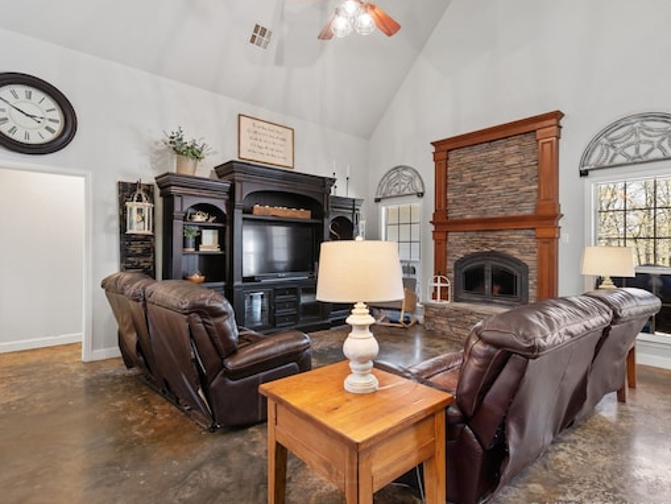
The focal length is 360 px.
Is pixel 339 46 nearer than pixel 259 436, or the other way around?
pixel 259 436

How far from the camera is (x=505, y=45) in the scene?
4982 millimetres

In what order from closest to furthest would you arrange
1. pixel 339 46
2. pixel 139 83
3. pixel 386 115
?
pixel 139 83
pixel 339 46
pixel 386 115

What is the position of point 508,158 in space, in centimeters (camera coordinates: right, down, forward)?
(244, -132, 494)

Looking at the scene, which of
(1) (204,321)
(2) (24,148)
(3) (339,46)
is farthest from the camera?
(3) (339,46)

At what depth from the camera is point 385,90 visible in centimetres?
632

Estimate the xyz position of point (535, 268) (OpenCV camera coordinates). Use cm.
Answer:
(266, 21, 466)

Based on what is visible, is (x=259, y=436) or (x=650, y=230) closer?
(x=259, y=436)

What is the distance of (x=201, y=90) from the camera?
4.95 m

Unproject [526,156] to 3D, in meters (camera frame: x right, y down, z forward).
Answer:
(2.61, -1.31, 4.77)

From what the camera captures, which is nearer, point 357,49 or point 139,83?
point 139,83

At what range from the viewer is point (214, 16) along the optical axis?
4.26 meters

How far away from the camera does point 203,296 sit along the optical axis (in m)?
2.28

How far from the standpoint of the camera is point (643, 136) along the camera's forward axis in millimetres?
3853

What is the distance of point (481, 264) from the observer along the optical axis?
5.25 meters

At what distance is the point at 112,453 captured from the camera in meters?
2.30

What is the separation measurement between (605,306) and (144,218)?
4.51m

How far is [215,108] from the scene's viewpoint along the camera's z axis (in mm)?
5090

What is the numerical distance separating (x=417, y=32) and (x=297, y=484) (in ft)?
20.2

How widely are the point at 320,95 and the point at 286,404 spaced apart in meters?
5.38

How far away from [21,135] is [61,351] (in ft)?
8.50

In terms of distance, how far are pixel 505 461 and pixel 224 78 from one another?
5246 mm

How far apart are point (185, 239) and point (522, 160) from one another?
4637 mm
